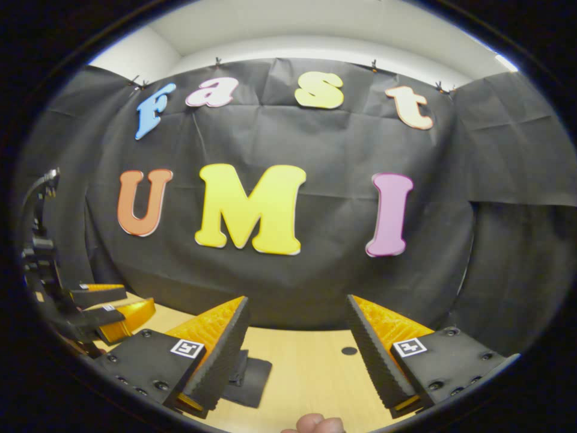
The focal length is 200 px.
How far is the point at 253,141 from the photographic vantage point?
640 millimetres

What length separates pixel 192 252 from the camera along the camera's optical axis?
0.617 metres

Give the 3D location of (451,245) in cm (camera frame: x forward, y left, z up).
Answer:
(59.2, -69.1, -13.3)

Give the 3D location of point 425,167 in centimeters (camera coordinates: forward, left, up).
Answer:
(60.5, -54.5, 23.0)

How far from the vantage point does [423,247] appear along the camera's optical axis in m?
0.609

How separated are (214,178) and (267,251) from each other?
0.339 metres

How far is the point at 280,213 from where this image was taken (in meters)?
0.616

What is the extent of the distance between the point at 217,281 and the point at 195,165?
48.5cm

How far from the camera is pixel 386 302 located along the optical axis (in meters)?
0.626

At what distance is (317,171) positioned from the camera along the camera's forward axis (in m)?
0.627

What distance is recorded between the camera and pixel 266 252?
2.016 ft

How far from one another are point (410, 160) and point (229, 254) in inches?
30.72

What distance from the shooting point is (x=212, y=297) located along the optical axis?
622 mm

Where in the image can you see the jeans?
(253, 379)

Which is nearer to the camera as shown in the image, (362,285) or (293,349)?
(293,349)

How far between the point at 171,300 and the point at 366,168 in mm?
967
